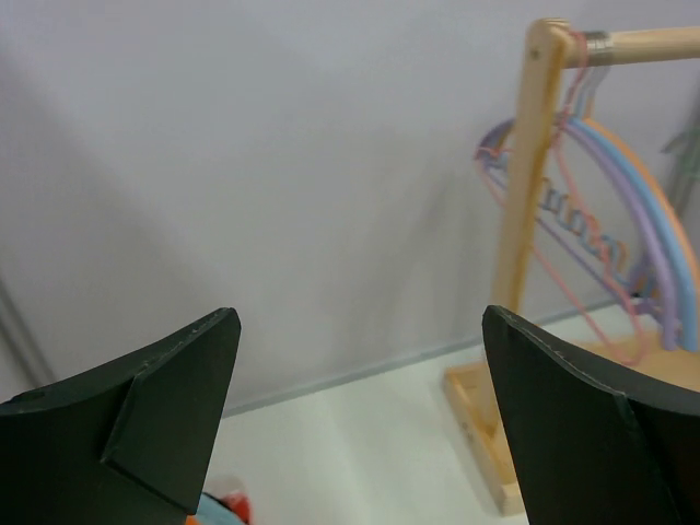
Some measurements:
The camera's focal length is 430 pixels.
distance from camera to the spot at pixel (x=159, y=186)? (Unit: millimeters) Roughly 550 millimeters.
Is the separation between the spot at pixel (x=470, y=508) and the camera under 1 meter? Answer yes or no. Yes.
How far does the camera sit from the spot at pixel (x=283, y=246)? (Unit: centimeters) Roughly 65.4 centimeters.
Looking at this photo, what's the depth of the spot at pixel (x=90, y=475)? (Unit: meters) Roughly 0.070 meters.
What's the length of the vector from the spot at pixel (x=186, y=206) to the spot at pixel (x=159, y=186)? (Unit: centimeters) Roughly 4.2 centimeters.
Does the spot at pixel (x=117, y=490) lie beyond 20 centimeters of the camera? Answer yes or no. No.
